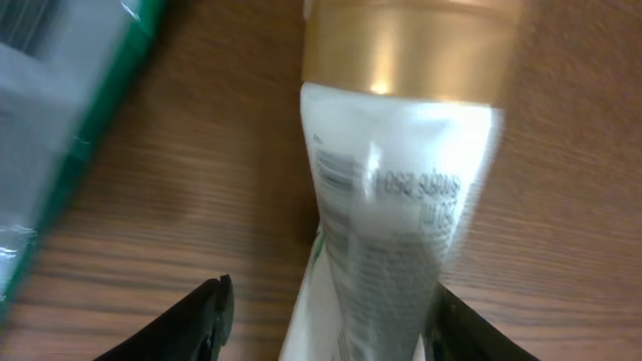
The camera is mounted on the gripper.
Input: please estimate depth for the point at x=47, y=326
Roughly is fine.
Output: 4 in.
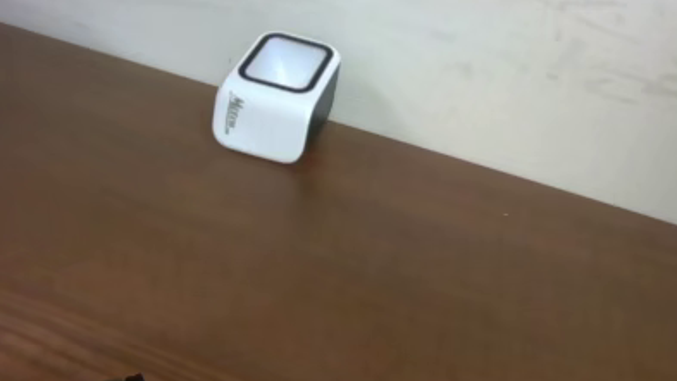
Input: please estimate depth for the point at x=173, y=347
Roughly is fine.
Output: 13 in.
